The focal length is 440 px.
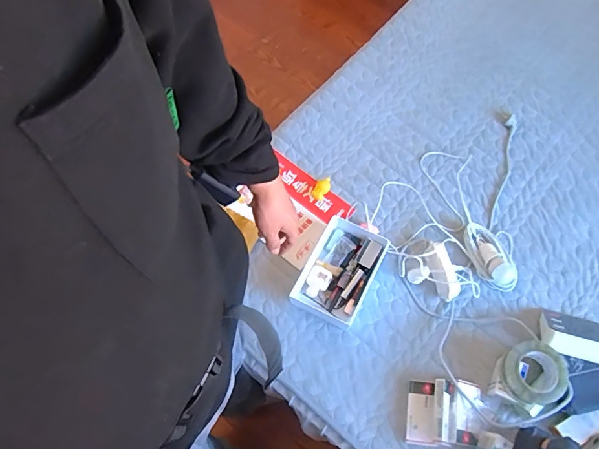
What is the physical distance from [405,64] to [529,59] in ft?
1.093

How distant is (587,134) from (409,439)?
0.889 metres

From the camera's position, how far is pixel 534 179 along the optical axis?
3.521 ft

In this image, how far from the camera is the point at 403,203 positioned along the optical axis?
1.074 metres

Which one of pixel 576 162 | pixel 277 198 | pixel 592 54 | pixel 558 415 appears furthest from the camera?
pixel 592 54

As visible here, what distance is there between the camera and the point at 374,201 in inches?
41.84

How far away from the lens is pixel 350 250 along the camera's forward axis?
3.255 ft

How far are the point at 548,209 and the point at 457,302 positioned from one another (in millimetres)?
334

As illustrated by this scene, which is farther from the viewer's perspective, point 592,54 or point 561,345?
point 592,54

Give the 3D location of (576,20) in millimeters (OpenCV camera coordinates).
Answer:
(765, -557, 1214)

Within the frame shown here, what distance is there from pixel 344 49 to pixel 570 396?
59.38 inches

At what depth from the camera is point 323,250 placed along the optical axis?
3.327 feet

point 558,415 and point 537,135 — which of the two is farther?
point 537,135

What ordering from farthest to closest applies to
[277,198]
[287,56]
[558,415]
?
[287,56]
[558,415]
[277,198]

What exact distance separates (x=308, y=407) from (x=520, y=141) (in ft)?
2.781

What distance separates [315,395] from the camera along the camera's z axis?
0.874m

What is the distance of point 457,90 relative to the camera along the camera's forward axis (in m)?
1.179

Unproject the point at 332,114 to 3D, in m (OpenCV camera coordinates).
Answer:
(0.091, -0.286, 1.197)

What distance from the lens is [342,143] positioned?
3.836ft

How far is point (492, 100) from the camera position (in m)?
1.172

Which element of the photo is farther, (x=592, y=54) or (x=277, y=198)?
(x=592, y=54)

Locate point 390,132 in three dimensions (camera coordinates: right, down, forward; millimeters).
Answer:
(240, -236, 1160)

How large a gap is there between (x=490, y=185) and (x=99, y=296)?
1.017 meters
